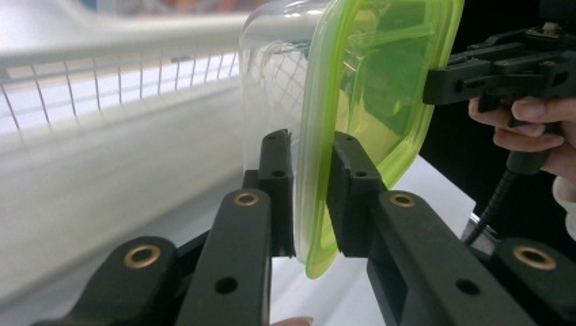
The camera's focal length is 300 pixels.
Checking: how far is the green lid seen at column 370, row 102 from my camera right now? Don't guess: give "not visible" if it isn't shown.
Answer: Around 0.181 meters
